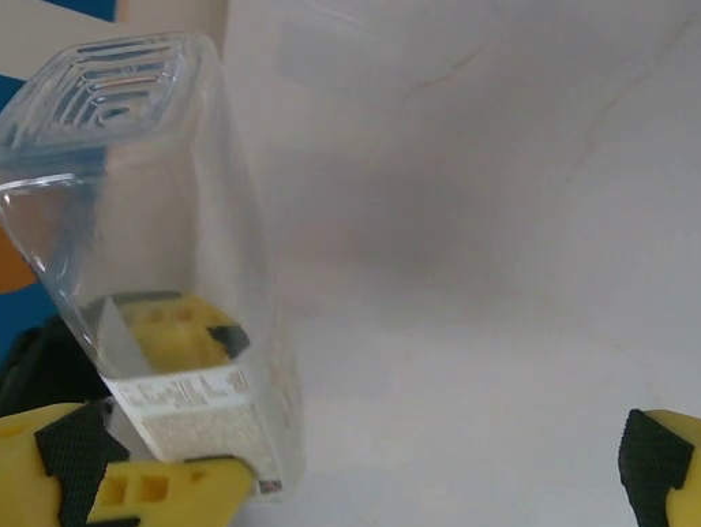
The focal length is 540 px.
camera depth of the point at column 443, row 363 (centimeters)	32.8
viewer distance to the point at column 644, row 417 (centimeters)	8.9
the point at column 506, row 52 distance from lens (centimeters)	30.9
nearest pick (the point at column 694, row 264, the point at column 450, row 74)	point at column 694, row 264
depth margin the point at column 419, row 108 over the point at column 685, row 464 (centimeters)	29.0
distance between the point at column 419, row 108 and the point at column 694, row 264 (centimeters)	20.9
